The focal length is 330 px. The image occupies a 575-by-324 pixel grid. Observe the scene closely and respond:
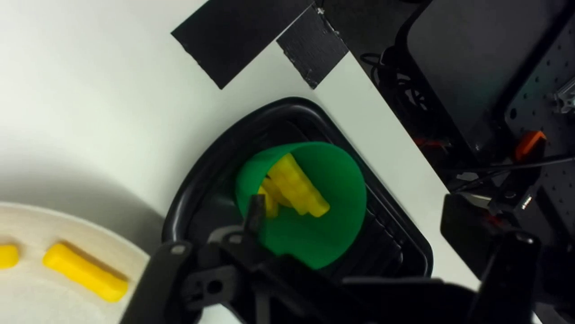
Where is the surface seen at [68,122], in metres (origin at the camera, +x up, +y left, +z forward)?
(0.026, 0.138, 0.207)

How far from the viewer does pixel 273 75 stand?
10.26 inches

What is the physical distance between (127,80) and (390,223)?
250 mm

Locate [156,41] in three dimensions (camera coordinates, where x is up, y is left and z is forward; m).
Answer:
(0.082, 0.090, 0.222)

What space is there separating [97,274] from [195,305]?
134 mm

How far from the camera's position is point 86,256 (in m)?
0.211

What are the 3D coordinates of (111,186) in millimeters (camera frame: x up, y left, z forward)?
(-15, 120, 221)

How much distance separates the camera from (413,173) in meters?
0.337

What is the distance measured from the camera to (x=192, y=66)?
0.768 feet

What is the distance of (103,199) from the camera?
0.722 ft

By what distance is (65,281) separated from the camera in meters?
0.208

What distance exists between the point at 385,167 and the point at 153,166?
209 millimetres

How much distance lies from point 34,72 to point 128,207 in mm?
99

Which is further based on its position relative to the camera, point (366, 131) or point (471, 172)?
point (471, 172)

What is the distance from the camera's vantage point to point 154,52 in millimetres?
223

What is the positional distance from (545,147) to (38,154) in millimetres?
459

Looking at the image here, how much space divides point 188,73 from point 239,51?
42 millimetres

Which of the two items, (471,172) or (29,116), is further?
(471,172)

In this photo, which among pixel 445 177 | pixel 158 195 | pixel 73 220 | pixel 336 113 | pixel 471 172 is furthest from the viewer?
pixel 445 177

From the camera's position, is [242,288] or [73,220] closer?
[242,288]

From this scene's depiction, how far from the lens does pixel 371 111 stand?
1.004 feet

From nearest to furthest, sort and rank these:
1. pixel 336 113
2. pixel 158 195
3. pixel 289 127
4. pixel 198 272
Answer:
pixel 198 272 → pixel 158 195 → pixel 289 127 → pixel 336 113

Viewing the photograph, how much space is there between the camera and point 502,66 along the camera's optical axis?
0.353 m
